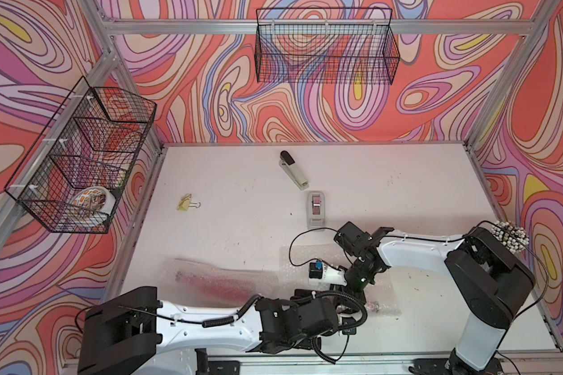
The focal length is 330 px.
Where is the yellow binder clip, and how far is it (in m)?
(185, 202), 1.040 m
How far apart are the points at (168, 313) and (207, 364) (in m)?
0.29
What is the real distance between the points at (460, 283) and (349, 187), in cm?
62.2
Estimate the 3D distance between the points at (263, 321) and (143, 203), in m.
0.72
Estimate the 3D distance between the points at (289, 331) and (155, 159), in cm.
89.5
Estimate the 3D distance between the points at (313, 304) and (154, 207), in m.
0.69
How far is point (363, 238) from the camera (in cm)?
76.1
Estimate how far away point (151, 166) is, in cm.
122.2
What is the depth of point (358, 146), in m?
1.26
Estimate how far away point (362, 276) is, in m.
0.76
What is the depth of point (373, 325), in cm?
82.5
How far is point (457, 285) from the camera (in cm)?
50.6
